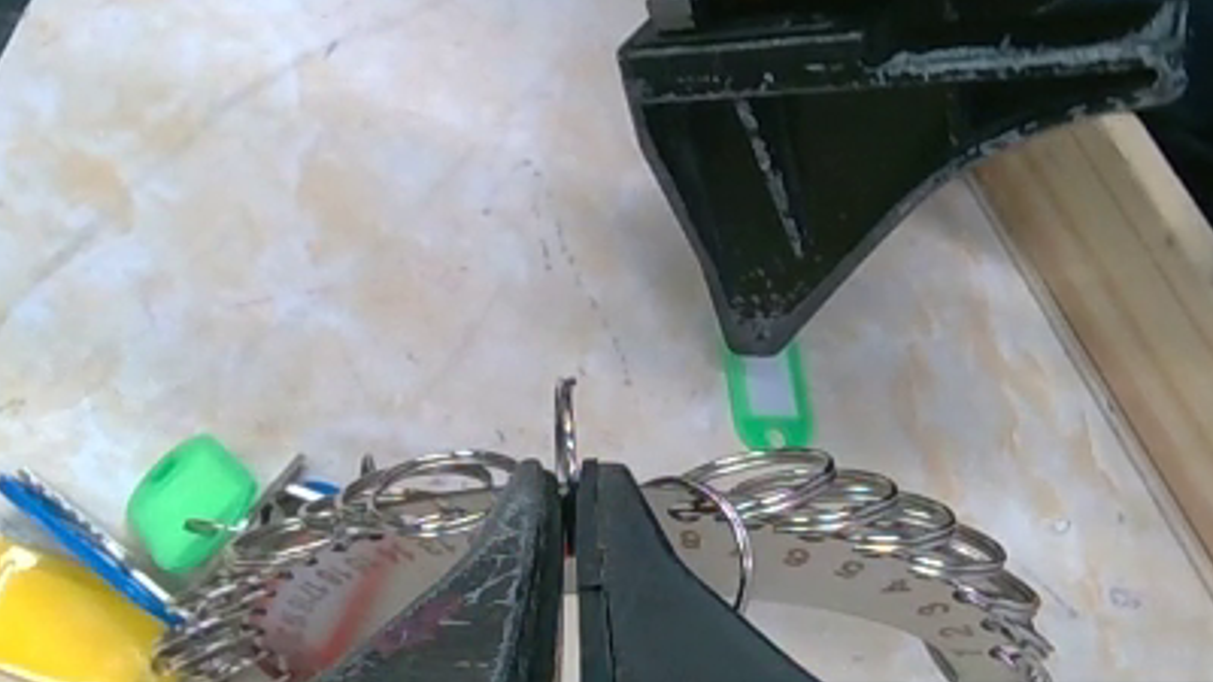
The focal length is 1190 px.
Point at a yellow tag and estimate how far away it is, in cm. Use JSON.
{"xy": [1, 604], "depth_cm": 21.5}
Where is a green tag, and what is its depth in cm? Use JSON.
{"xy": [765, 386], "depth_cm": 30.9}
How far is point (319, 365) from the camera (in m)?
0.27
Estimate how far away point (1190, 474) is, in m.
0.33
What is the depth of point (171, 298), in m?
0.26
